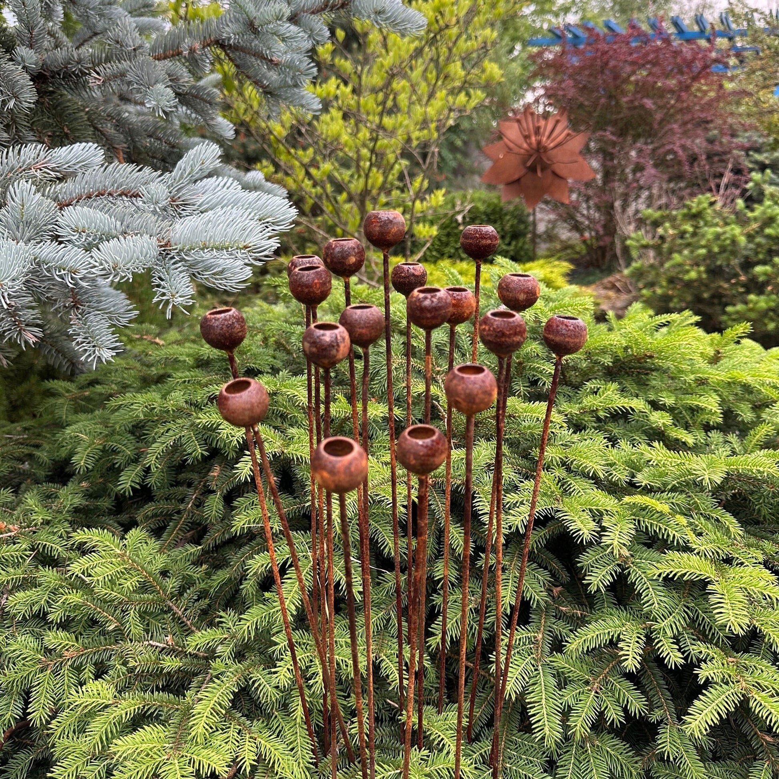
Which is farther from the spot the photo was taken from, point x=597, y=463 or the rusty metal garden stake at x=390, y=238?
The more distant is point x=597, y=463.
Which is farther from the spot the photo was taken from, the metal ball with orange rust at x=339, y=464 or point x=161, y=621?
The more distant is point x=161, y=621.
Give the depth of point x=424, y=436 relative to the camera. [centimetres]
71.1cm.
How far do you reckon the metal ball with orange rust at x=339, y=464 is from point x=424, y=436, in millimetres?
Looks like 97mm.
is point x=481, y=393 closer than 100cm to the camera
Yes.
